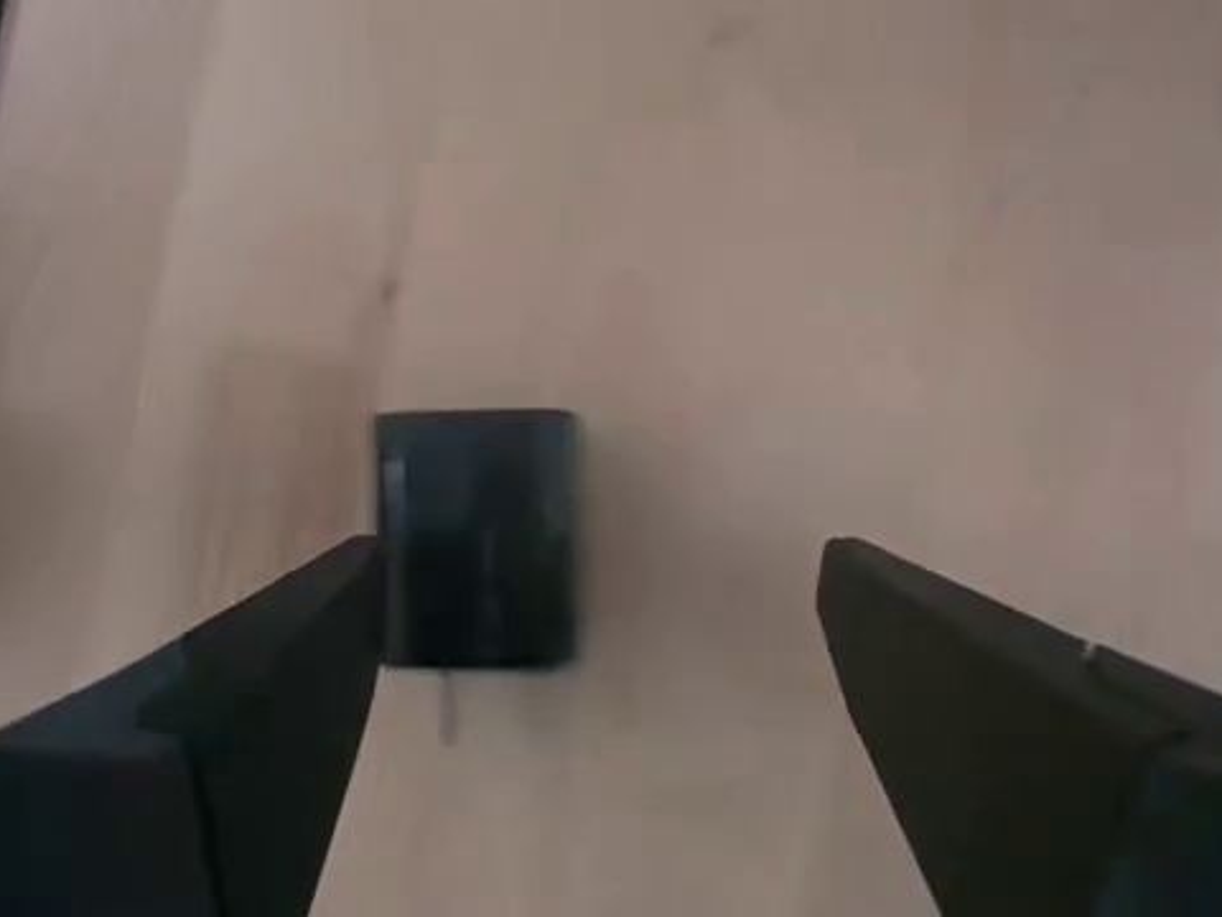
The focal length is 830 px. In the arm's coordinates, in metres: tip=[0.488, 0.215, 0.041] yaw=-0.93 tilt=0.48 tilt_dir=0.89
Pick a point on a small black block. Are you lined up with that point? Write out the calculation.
Small black block: at (479, 538)
Where the gripper would land: (603, 582)
Offset right in the picture ≈ -0.016 m
Offset up in the picture ≈ 0.007 m
Picture right, in the arm's axes = (cos(yaw), sin(yaw)) = (cos(-0.93), sin(-0.93)) = (0.598, -0.802)
Picture up, in the arm's axes = (-sin(yaw), cos(yaw)) = (0.802, 0.598)
Move = offset right · picture right + offset up · picture up = -0.016 · (0.598, -0.802) + 0.007 · (0.802, 0.598) = (-0.004, 0.017) m
Target = tip + move = (0.488, 0.215) + (-0.004, 0.017) = (0.484, 0.232) m
Distance to move = √((-0.004)² + 0.017²) = 0.017 m
Lined up (within 0.02 m)? 0.017 < 0.02, so yes
